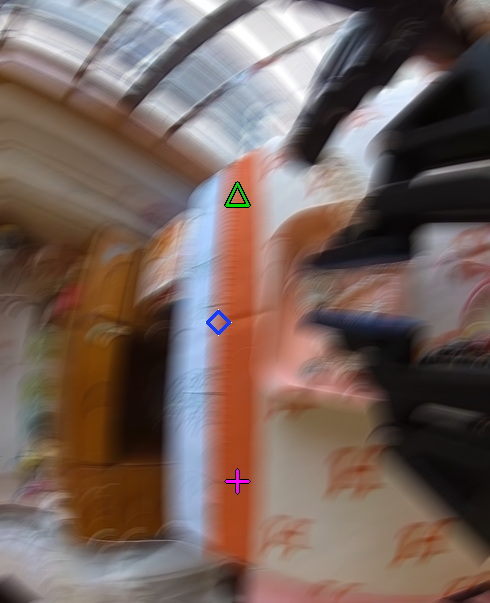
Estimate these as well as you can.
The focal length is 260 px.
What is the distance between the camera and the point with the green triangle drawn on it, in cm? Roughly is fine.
~43 cm.
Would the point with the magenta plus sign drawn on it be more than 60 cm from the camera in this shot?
No.
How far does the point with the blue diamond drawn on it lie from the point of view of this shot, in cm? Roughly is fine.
~36 cm.
